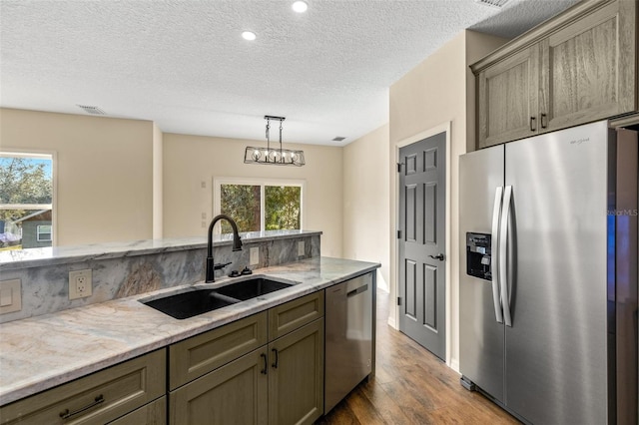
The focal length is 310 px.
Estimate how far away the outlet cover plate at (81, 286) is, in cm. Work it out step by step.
Edges: (80, 269), (80, 298)
Real size ≈ 13.1 cm
Size in the image = 298 - 269 = 29 px
Distance from the camera = focal length · real size / size in the image = 310 · 13.1 / 29 = 140.0 cm
